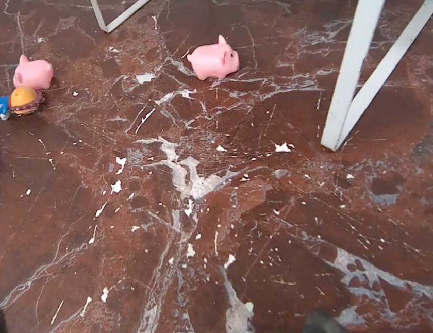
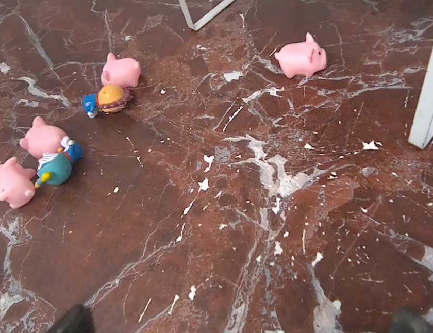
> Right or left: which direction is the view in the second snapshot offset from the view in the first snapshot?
left
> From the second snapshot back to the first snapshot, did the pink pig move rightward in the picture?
no
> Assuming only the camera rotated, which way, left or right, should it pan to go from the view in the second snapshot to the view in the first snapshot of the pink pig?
right
